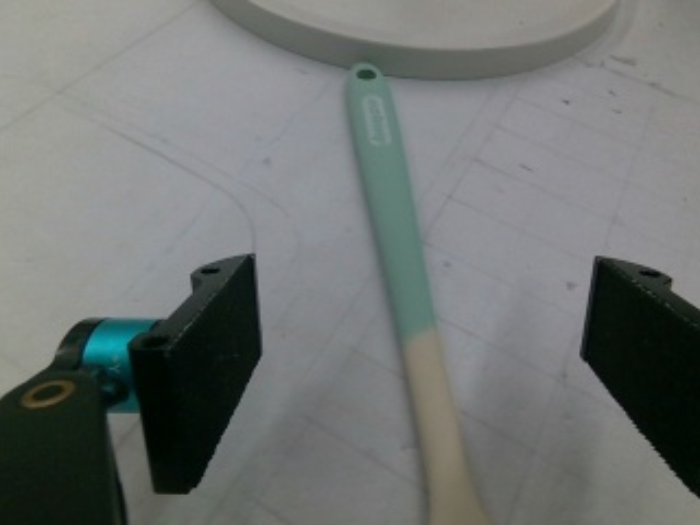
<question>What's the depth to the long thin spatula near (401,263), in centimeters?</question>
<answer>Its depth is about 12.4 centimeters.</answer>
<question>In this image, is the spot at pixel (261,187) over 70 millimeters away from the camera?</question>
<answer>yes</answer>
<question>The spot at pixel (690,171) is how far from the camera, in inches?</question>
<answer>Depth: 6.1 inches.</answer>
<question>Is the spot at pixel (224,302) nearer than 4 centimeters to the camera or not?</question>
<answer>no</answer>
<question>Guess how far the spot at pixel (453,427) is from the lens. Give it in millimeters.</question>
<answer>About 104 millimeters from the camera.</answer>
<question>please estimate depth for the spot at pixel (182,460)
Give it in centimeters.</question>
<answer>Estimated at 6.7 centimeters.</answer>
